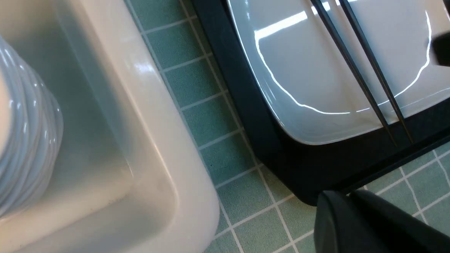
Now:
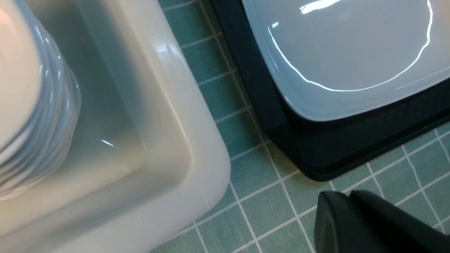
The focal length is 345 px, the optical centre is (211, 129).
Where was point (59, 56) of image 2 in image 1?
[35, 84]
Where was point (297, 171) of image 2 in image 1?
[292, 195]
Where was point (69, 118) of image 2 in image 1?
[48, 148]
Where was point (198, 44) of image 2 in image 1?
[189, 64]
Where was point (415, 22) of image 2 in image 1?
[412, 40]
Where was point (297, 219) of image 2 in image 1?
[292, 244]
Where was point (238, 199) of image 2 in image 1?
[231, 225]
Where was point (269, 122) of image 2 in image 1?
[262, 145]
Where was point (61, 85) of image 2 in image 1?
[38, 115]
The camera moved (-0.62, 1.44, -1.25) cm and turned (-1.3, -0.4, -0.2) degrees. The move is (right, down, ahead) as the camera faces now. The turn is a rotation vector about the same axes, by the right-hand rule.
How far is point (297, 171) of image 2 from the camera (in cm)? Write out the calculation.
Same point in image 1: (292, 195)
Lens distortion: small
With the camera's turn undone = (292, 195) rotated by (1.3, 0.4, 0.2) degrees = (294, 187)
Shift in y = 187 - 171 = 16 px
Pixels from centre = 187 - 129 = 58 px
Depth = (focal length * move down - pixels from centre * move ahead) / shift = (345 * 1.44 - 58 * (-1.25)) / 16 = (496.8 - (-72.5)) / 16 = 569.3 / 16 = 35.6 cm
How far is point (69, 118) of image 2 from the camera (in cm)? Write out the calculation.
Same point in image 1: (48, 148)
Lens distortion: small
With the camera's turn undone = (48, 148) rotated by (1.3, 0.4, 0.2) degrees = (51, 140)
Shift in y = 140 - 118 = 22 px
Pixels from centre = 140 - 129 = 11 px
Depth = (focal length * move down - pixels from centre * move ahead) / shift = (345 * 1.44 - 11 * (-1.25)) / 22 = (496.8 - (-13.75)) / 22 = 510.55 / 22 = 23.2 cm
